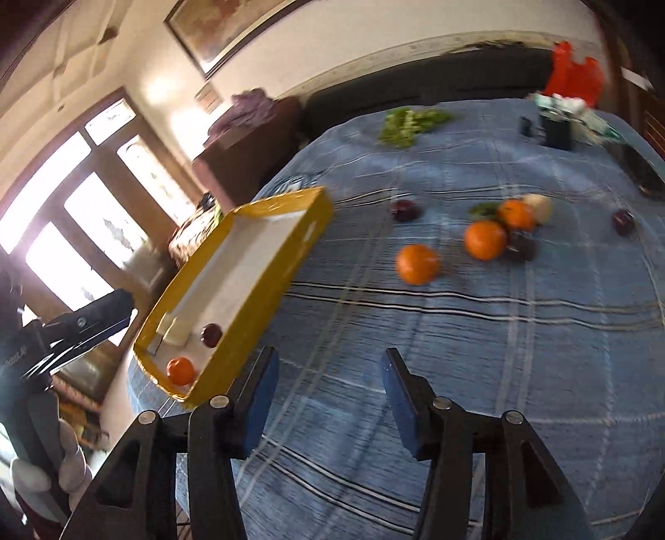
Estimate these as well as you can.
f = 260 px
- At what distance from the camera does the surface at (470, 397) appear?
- 13.2 centimeters
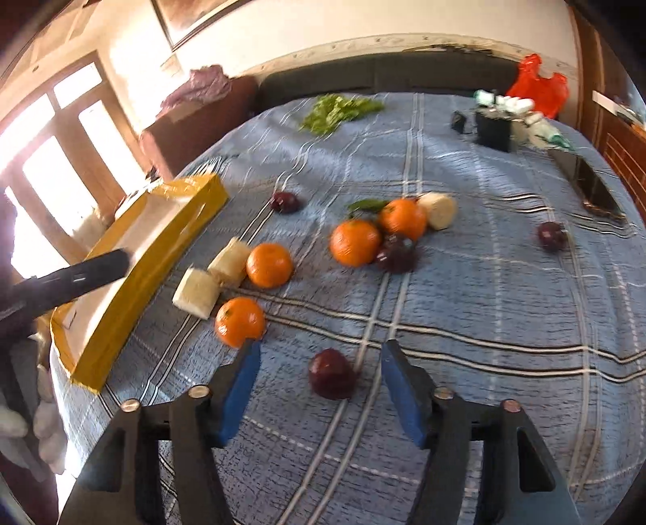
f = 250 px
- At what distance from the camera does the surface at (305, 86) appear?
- 117.8 centimeters
